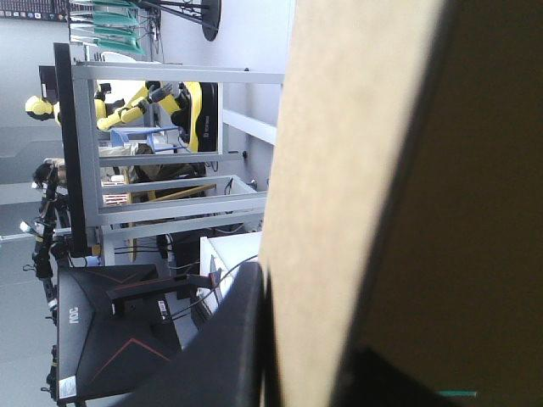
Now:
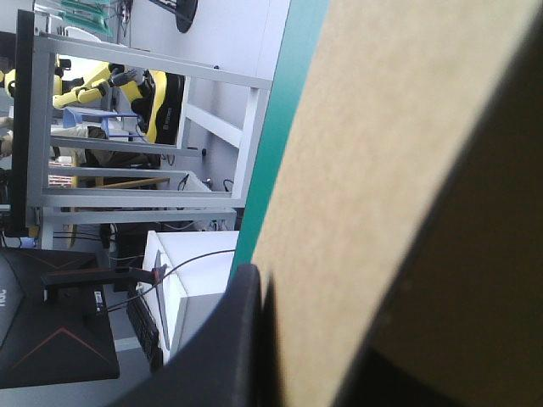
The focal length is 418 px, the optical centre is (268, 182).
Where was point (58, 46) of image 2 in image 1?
[95, 72]
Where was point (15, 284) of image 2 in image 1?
[85, 301]
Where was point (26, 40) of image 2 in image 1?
[65, 71]
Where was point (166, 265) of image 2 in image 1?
[221, 269]
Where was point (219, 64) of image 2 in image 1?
[248, 66]
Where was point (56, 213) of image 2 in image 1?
[115, 230]
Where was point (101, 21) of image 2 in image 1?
[133, 42]
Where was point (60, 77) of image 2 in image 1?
[103, 101]
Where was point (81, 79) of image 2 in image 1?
[122, 100]
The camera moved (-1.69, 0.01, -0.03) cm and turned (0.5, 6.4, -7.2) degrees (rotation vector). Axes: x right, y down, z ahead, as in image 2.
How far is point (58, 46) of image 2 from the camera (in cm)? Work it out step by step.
Match in image 1: (95, 72)
Lens distortion: small
Corrected for the turn = (95, 72) rotated by (-0.5, -6.4, 7.2) degrees = (54, 45)
Shift in x = 54 - 58 = -4 px, too small to triangulate
Depth ≈ 149.3 cm
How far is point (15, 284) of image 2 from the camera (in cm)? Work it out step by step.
Match in image 1: (85, 301)
Lens distortion: small
Corrected for the turn = (85, 301) rotated by (-0.5, -6.4, 7.2) degrees = (11, 284)
Shift in x = 11 - 15 = -4 px, too small to triangulate
Depth ≈ 142.0 cm
